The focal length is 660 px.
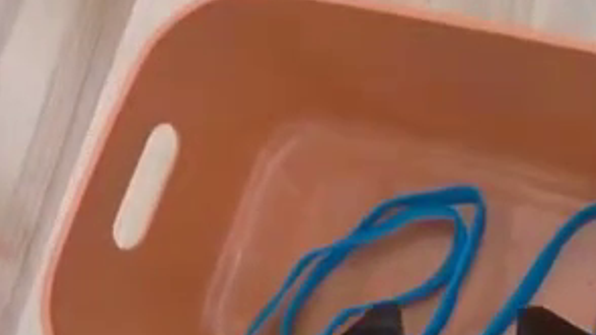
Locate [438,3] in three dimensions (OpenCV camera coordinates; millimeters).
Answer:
(47, -54, 217)

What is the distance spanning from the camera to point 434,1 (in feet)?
0.712

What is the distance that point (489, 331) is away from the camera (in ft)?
0.564

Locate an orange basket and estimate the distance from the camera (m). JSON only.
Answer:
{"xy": [438, 120], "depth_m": 0.182}

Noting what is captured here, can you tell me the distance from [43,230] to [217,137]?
0.080 meters

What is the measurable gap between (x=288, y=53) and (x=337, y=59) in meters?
0.014

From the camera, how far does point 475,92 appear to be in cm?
16.3

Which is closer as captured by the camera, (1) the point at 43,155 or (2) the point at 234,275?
(2) the point at 234,275

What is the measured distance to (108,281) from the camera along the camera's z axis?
0.549 ft

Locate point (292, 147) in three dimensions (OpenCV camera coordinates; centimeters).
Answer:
(-0.1, -0.6, 20.9)

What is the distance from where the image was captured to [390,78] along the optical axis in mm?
173

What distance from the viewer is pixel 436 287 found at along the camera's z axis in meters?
0.180

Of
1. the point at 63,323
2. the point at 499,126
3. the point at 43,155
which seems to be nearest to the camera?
the point at 63,323

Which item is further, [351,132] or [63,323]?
[351,132]

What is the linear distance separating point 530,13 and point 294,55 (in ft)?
0.264

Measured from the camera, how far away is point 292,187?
0.674ft

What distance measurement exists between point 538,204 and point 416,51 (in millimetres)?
59

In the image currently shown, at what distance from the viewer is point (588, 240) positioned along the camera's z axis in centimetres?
17.2
